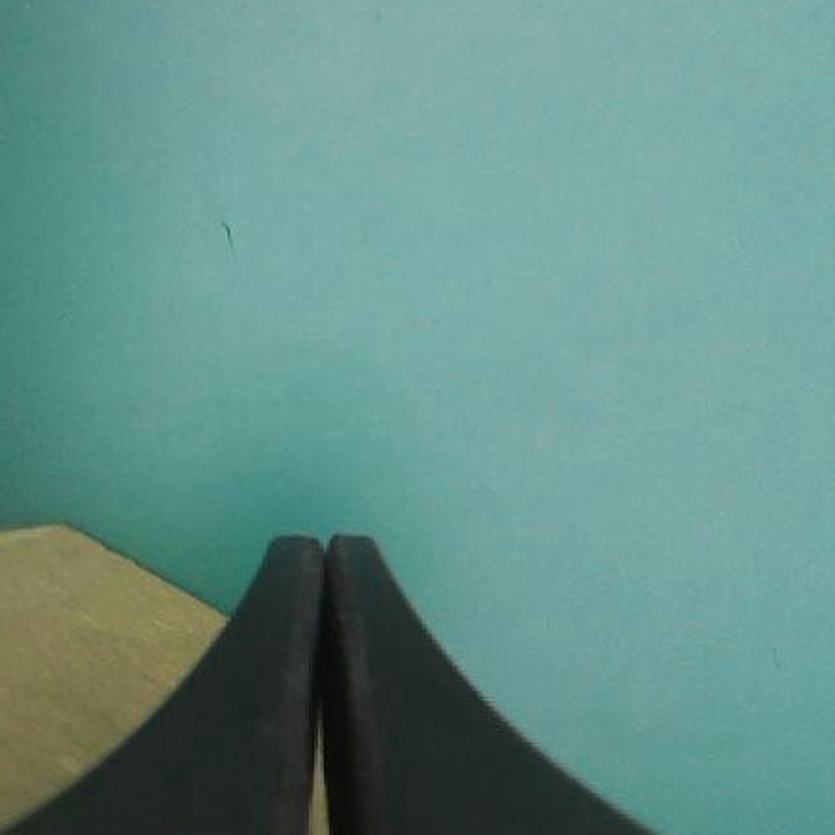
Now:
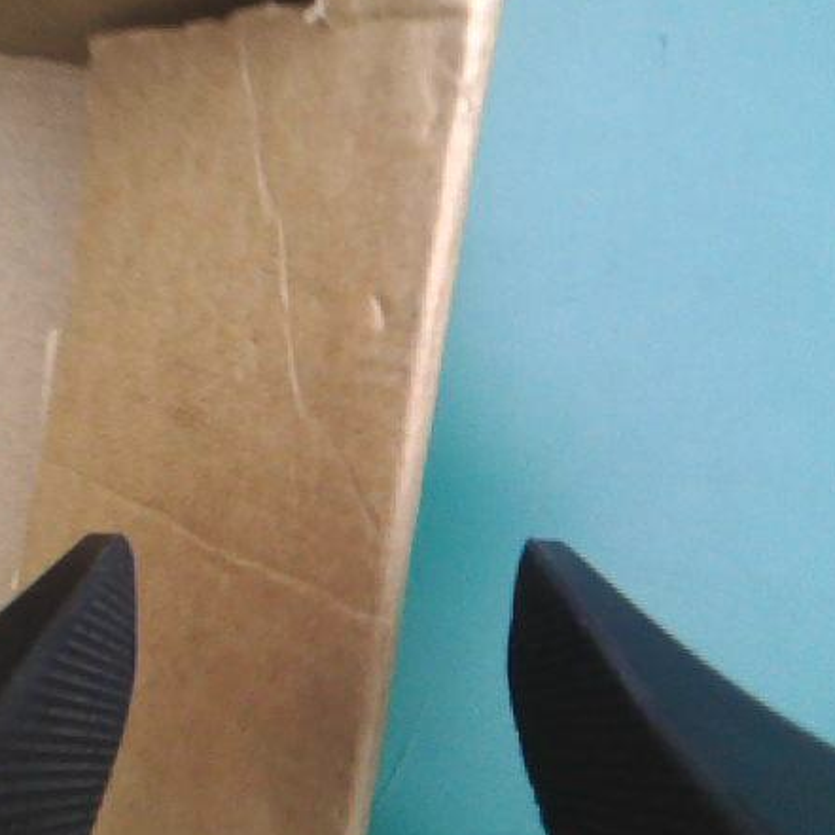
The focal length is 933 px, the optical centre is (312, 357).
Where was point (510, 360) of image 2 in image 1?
[158, 495]
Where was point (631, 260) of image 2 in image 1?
[235, 395]
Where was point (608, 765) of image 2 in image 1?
on the gripper
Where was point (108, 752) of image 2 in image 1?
on the gripper
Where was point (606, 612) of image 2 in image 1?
on the gripper
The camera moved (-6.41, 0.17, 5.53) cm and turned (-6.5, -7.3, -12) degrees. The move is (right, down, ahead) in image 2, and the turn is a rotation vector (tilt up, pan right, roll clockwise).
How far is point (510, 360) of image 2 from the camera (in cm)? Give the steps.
In image 1: (158, 495)
Lens distortion: small
Corrected for the turn = (158, 495) rotated by (6.5, 7.3, 12) degrees = (265, 366)
Parallax in x = 265 - 510 = -245 px
Pixels from centre = 265 - 312 = -47 px
Depth = (focal length * move right - pixels from centre * move ahead) / parallax = (933 * (-6.41) - (-47) * 5.53) / (-245) = (-5980.53 - (-259.91)) / (-245) = -5720.62 / (-245) = 23.3 cm
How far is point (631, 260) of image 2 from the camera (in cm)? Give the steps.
In image 1: (235, 395)
Lens distortion: small
Corrected for the turn = (235, 395) rotated by (6.5, 7.3, 12) degrees = (358, 285)
Parallax in x = 358 - 631 = -273 px
Pixels from centre = 358 - 312 = 46 px
Depth = (focal length * move right - pixels from centre * move ahead) / parallax = (933 * (-6.41) - 46 * 5.53) / (-273) = (-5980.53 - 254.38) / (-273) = -6234.91 / (-273) = 22.8 cm
